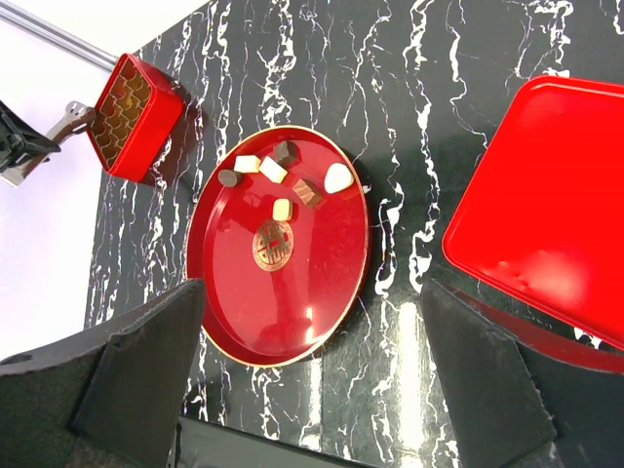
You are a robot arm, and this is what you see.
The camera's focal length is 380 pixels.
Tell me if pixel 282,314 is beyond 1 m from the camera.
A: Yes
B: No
B
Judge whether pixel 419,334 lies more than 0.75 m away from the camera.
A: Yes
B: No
B
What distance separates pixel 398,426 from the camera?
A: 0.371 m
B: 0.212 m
A
